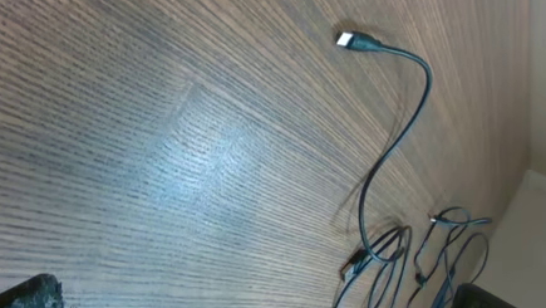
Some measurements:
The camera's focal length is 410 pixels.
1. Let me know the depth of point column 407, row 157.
about 353 mm
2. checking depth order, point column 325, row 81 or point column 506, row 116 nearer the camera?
point column 325, row 81
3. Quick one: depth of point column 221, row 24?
about 157 mm
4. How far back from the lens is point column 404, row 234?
about 428 mm
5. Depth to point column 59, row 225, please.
about 138 mm
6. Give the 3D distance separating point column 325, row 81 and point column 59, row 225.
about 146 mm
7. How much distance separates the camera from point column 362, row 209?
about 313 mm
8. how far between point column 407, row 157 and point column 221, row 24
about 244 mm
